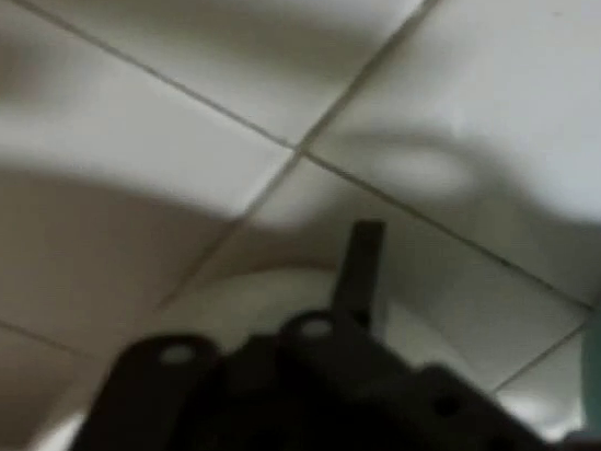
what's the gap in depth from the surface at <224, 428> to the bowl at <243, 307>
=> ~0.088m
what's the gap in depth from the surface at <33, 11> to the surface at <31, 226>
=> ~0.047m
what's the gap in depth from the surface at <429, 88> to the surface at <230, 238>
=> ~0.042m
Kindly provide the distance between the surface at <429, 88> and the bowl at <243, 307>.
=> ~0.071m
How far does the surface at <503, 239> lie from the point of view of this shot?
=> ~0.222m
